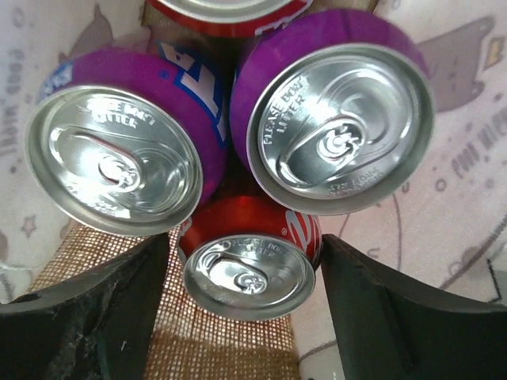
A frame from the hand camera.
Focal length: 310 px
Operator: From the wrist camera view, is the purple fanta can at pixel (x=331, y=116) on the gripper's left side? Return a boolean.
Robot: False
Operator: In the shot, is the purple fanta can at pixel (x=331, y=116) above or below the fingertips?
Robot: Above
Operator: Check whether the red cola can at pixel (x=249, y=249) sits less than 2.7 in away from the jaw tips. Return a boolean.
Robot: True
